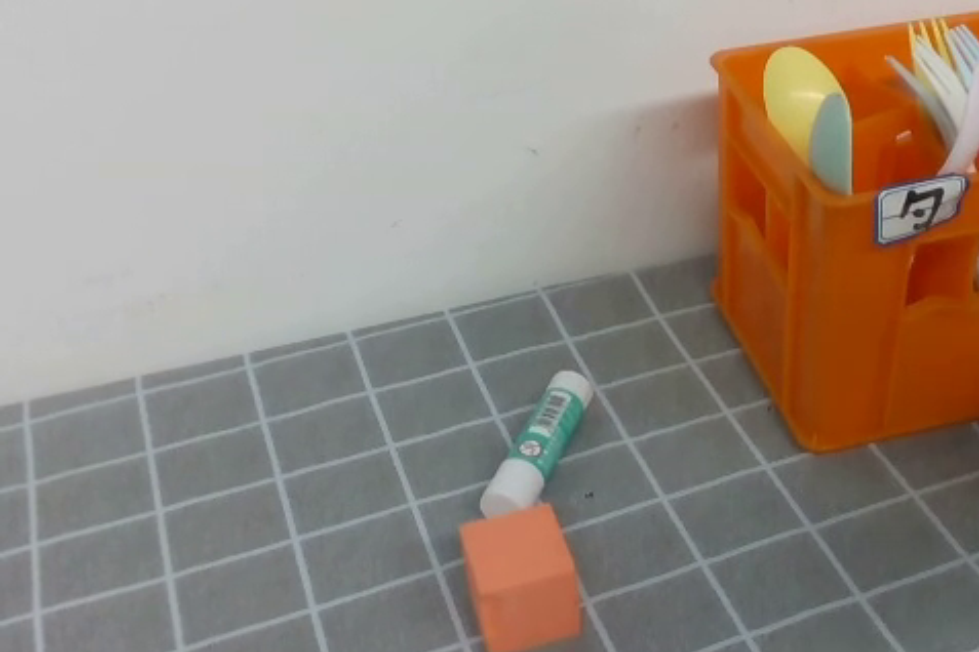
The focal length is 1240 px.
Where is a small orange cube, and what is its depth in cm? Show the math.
Location: (518, 554)
Edges: (506, 515), (539, 644)
Span in pixels = sqrt((539 - 506)**2 + (644 - 515)**2) = 133 px
Real span ~ 5.0 cm
Distance from the camera = focal length * real span / span in pixels = 1240 * 5.0 / 133 = 46.6 cm
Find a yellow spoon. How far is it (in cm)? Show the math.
Location: (795, 87)
Edges: (778, 130), (813, 56)
Span in pixels = sqrt((813 - 778)**2 + (130 - 56)**2) = 82 px
Real span ~ 3.5 cm
Distance from the camera = focal length * real span / span in pixels = 1240 * 3.5 / 82 = 52.9 cm
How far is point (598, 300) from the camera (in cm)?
65.0
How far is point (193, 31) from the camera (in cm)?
52.5
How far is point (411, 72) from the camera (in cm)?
56.9
